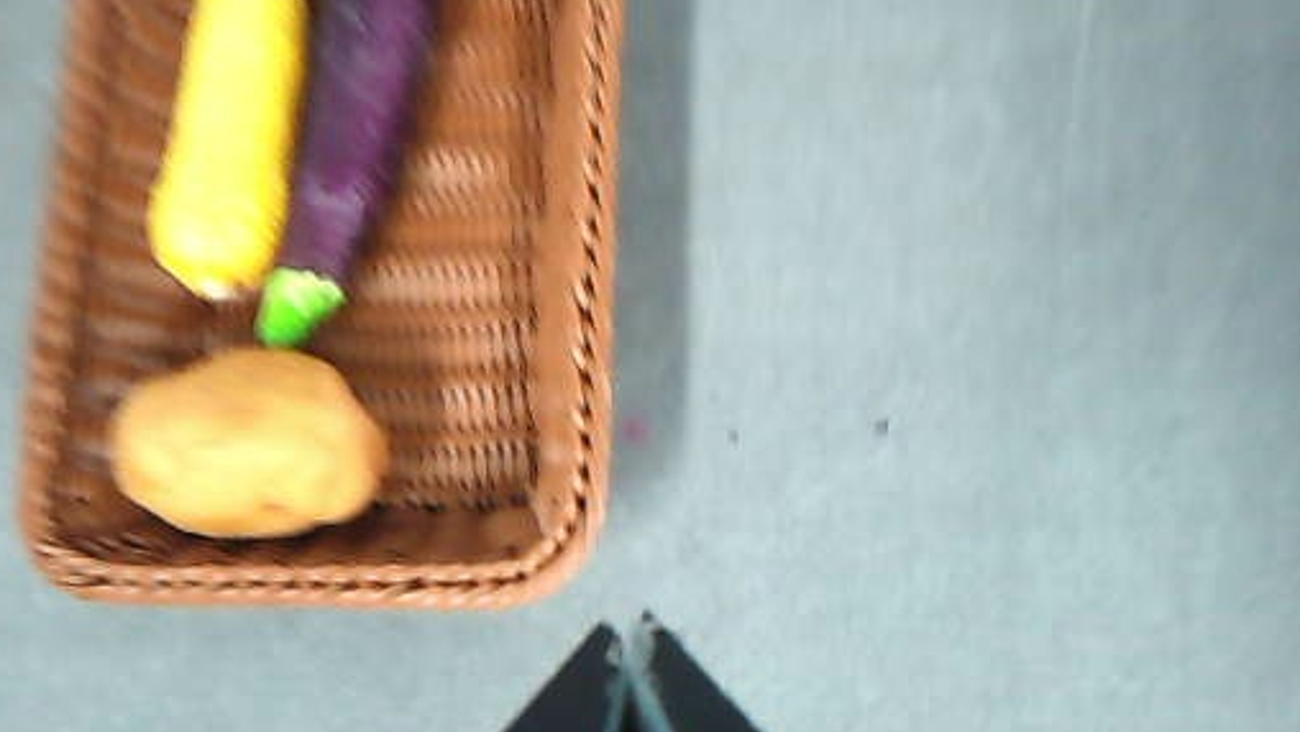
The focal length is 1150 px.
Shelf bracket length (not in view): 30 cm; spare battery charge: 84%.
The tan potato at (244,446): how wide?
Approximately 87 mm
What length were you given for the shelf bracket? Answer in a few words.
30 cm
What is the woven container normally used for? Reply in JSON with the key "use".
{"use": "holding, storing or carrying items such as food"}
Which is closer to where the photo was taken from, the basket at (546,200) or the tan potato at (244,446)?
The tan potato
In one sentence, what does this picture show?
A brown woven basket holding a long yellow item, a purple eggplant and a potato sits on a pale grey-blue surface, with the dark tips of a gripper at the bottom edge.
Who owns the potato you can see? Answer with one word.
Unknown
